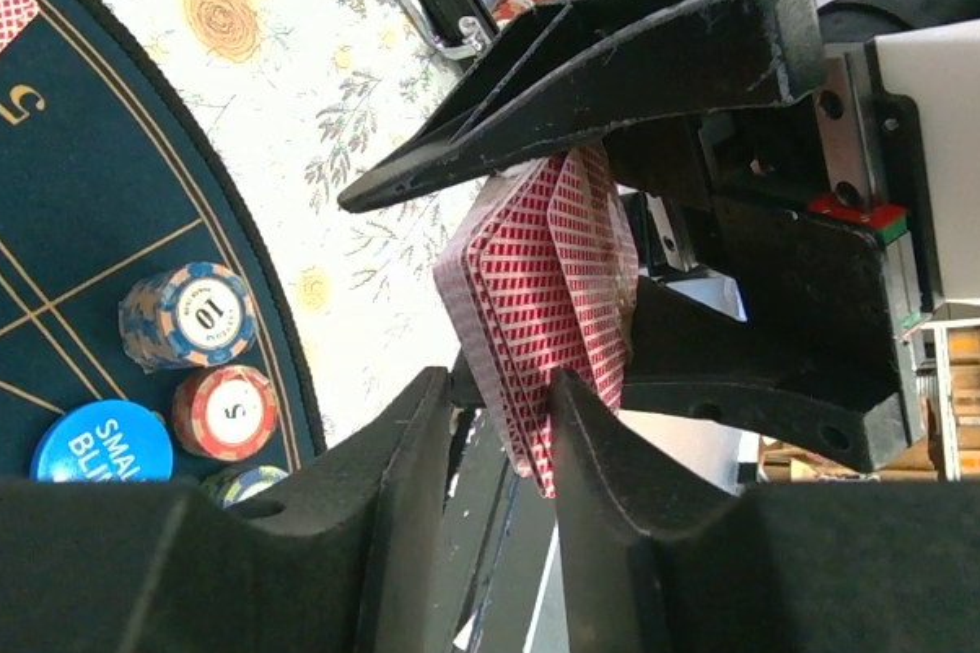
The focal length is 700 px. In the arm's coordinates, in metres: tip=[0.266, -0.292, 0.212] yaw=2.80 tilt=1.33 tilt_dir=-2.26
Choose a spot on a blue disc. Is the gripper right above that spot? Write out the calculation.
Blue disc: pixel (108, 447)
Spot straight below the gripper: (500, 372)
Gap right in the picture ~ 0.012 m (measured in the arm's xy plane; from this camera angle, the point appears left of the landing spot)
Gap up in the picture ~ -0.011 m
Picture right, in the arm's axes = (cos(yaw), sin(yaw)) = (cos(2.80), sin(2.80)) = (-0.942, 0.335)
Picture up, in the arm's axes = (-sin(yaw), cos(yaw)) = (-0.335, -0.942)
Move = gap right * picture right + gap up * picture up = 0.012 * (-0.942, 0.335) + (-0.011) * (-0.335, -0.942) = (-0.008, 0.014) m
Goal = tip + move = (0.266, -0.292) + (-0.008, 0.014) = (0.258, -0.278) m
Length of the move = sqrt((-0.008)**2 + 0.014**2) = 0.016 m
Lined up (within 0.02 m)? 0.016 < 0.02, so yes
